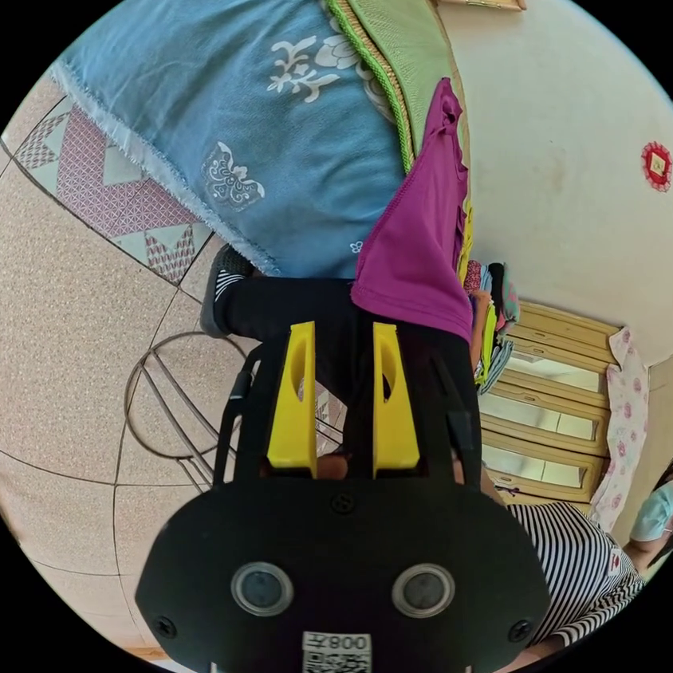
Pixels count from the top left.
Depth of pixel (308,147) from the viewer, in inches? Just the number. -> 5.7
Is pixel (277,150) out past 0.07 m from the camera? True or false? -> true
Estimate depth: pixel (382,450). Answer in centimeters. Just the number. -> 6.4
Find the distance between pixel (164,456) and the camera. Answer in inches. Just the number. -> 21.3
